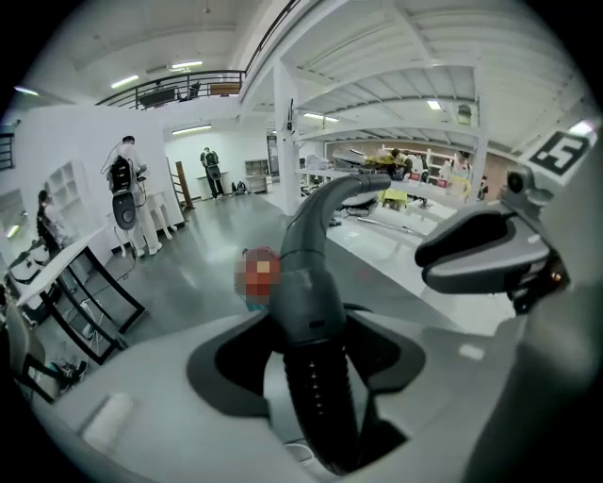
Which of the surface at (260, 144) or the surface at (216, 122) is the shorter distance from the camera? Answer in a sentence.
Answer: The surface at (216, 122) is closer to the camera.
Judging by depth only, is the surface at (257, 121) nearer to the viewer than the surface at (340, 268)? Return a boolean.
Answer: False
So how far is the surface at (399, 236) from the surface at (340, 268) in metres? Tell me briefly.
Answer: About 0.55 m, straight-line.
Identify whichever of the surface at (345, 246) and the surface at (399, 236) lies farther from the camera. Answer in a sentence.
Answer: The surface at (345, 246) is the farther one.
